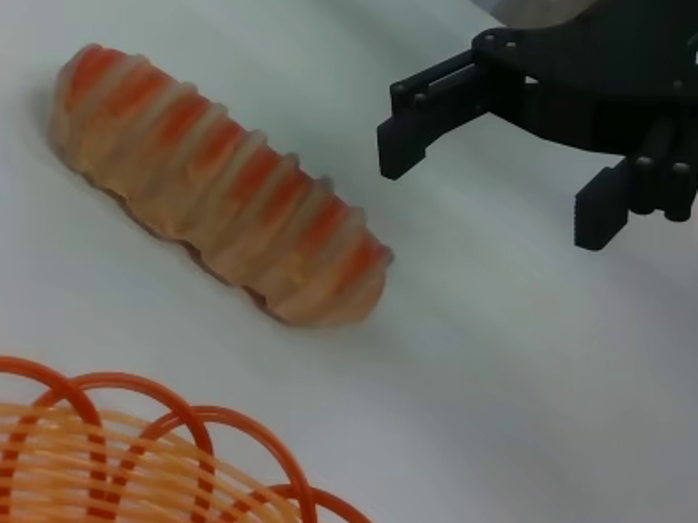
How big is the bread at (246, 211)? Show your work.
Physical size: about 13.6 cm
Edge pixels: (57, 78), (376, 303)
Apparent size = sqrt((376 - 57)^2 + (303 - 78)^2) = 390 px
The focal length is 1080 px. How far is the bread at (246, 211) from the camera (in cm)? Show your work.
Distance from the camera = focal length * physical size / apparent size = 1080 * 13.6 / 390 = 37.7 cm
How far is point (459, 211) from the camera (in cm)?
51.5
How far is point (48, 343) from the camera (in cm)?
31.6
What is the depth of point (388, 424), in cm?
36.6
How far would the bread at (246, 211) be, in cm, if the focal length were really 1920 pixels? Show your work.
Distance from the camera = focal length * physical size / apparent size = 1920 * 13.6 / 390 = 67.0 cm
